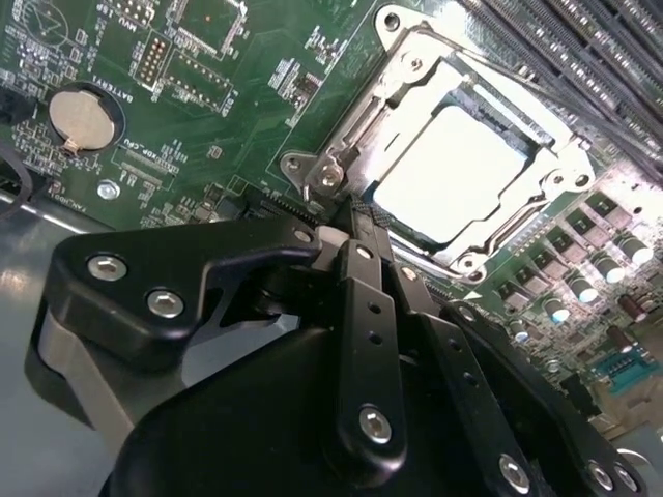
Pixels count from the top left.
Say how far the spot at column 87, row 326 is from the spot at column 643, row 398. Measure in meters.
0.254 meters
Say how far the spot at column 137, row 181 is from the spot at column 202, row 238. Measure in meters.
0.078 meters
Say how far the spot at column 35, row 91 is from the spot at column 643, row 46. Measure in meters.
0.197 meters
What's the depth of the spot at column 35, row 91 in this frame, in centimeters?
13.4 centimeters
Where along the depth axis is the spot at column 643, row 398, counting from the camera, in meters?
0.208 meters
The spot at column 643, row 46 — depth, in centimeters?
12.9 centimeters
